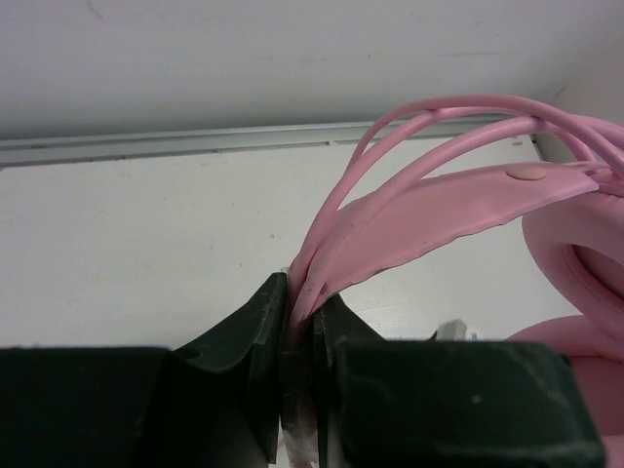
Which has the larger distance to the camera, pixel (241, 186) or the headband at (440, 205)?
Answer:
Pixel (241, 186).
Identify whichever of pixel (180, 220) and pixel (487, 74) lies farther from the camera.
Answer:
Pixel (487, 74).
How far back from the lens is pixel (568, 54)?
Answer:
72.6 cm.
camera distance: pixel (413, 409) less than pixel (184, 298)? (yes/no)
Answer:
Yes.
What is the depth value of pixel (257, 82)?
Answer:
61.7 cm.
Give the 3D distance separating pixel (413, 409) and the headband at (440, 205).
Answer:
9.4 cm.
